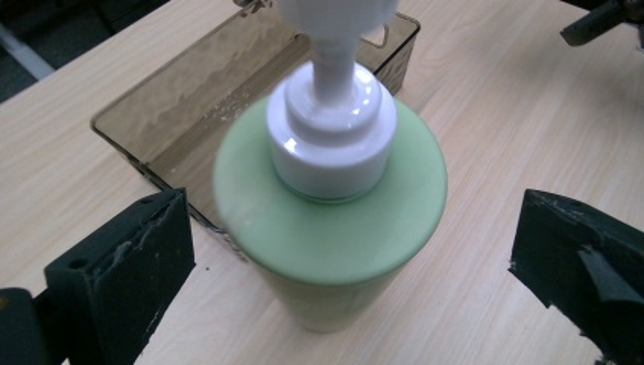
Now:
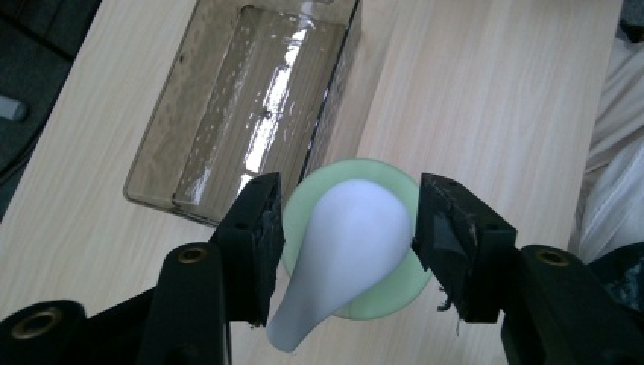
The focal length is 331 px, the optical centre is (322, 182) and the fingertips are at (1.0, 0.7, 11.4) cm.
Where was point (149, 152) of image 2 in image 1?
[145, 99]
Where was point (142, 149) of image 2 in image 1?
[138, 89]
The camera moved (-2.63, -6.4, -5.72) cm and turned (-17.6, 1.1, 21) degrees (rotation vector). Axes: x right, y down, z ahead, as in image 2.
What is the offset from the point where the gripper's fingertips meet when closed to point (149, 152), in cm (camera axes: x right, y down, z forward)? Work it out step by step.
Match in image 1: (145, 99)
Lens distortion: small
With the camera's turn undone = (145, 99) rotated by (17.6, -1.1, -21) degrees = (78, 62)
Disparity in y = 62 - 152 = -90 px
Pixels from centre = 62 - 182 = -120 px
Depth = (focal length · move down - pixels from centre · move ahead) / disparity = (331 · (-6.4) - (-120) · (-5.72)) / (-90) = (-2118.4 - 686.4) / (-90) = -2804.8 / (-90) = 31.2 cm
Right of the camera = (x - centre x) · depth / focal length = (149 - 322) · 31.2 / 331 = -16.3 cm
Down from the camera = (y - centre y) · depth / focal length = (152 - 182) · 31.2 / 331 = -2.8 cm
Offset = (right, down, depth) - fingertips = (-16.3, -2.8, 31.2) - (1.0, 0.7, 11.4) = (-17.3, -3.5, 19.8) cm
Between the fingers? no
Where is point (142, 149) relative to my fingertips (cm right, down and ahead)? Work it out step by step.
Match in image 1: (138, 89)
Lens distortion: small
With the camera's turn undone = (138, 89) rotated by (17.6, -1.1, -21) degrees = (65, 54)
Disparity in y = 54 - 149 = -95 px
Pixels from centre = 54 - 182 = -128 px
Depth = (focal length · move down - pixels from centre · move ahead) / disparity = (331 · (-6.4) - (-128) · (-5.72)) / (-95) = (-2118.4 - 732.16) / (-95) = -2850.56 / (-95) = 30.0 cm
Right of the camera ≈ -16.5 cm
Down from the camera ≈ -3.0 cm
Offset = (right, down, depth) - fingertips = (-16.5, -3.0, 30.0) - (1.0, 0.7, 11.4) = (-17.5, -3.7, 18.6) cm
Between the fingers? no
